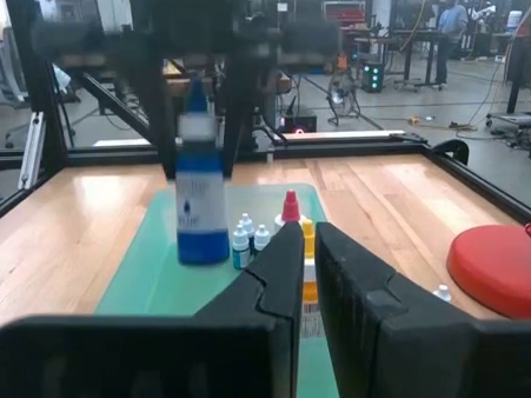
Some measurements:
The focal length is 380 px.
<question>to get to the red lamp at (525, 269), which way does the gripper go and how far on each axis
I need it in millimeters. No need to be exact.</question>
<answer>235 to the right, 146 down, 218 forward</answer>
